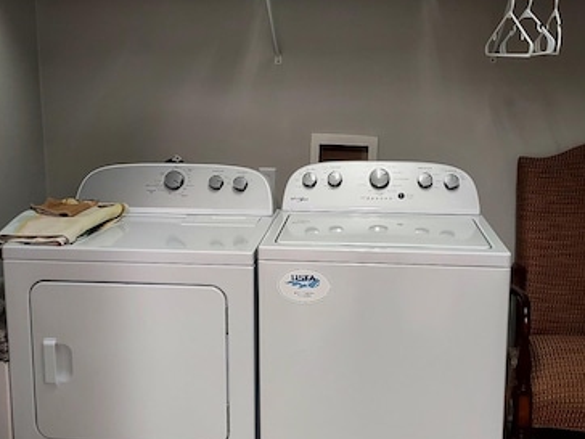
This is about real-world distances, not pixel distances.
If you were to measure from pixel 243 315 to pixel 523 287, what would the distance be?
1.11 metres

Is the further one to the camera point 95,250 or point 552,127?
point 552,127

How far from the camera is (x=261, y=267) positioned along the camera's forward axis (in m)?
2.08

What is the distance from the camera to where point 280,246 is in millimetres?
2074

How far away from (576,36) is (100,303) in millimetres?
1820

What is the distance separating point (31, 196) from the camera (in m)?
2.87

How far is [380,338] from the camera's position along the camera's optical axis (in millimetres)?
2078

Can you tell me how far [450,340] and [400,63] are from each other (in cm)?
113

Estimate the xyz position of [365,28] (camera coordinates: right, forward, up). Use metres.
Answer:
(0.26, 2.78, 0.67)

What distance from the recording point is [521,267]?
273cm

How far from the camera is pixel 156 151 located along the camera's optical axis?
2944 mm

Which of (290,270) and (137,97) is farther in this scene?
(137,97)

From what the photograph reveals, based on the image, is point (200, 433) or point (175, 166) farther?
point (175, 166)

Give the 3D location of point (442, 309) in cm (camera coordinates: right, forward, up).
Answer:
(39, 205, -23)

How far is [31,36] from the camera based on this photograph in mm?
2831

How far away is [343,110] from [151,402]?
4.12 feet

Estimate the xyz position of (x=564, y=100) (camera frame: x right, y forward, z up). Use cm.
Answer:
(95, 277, 41)

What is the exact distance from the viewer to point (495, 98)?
2795 mm

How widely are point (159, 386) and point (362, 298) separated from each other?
0.61 m

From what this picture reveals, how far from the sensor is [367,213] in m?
2.51

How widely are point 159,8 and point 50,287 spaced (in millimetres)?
1178
